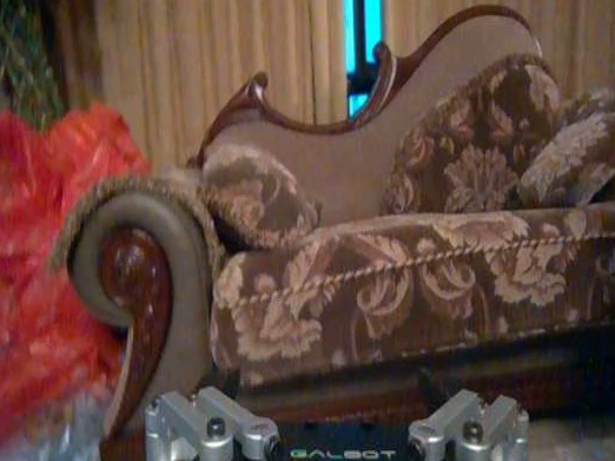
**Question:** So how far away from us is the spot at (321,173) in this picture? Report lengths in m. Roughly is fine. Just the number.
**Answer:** 1.7

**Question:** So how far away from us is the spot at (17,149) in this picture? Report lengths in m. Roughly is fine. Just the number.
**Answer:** 1.1

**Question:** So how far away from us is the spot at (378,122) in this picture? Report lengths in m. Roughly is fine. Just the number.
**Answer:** 1.8

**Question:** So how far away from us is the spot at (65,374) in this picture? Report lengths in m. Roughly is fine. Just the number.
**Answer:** 0.9

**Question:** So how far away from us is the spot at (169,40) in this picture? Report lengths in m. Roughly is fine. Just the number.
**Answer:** 2.2

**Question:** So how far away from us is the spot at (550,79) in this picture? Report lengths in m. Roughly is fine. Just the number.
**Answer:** 1.6

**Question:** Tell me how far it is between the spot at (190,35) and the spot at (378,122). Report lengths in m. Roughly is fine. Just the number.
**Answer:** 1.2

